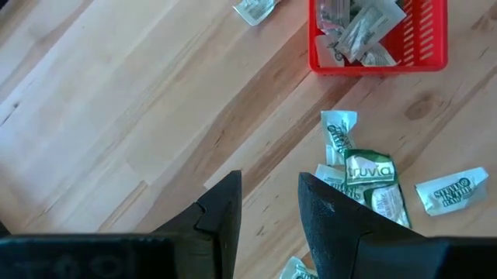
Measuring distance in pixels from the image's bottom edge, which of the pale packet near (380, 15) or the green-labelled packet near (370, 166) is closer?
the green-labelled packet
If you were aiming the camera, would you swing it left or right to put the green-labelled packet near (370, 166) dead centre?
right
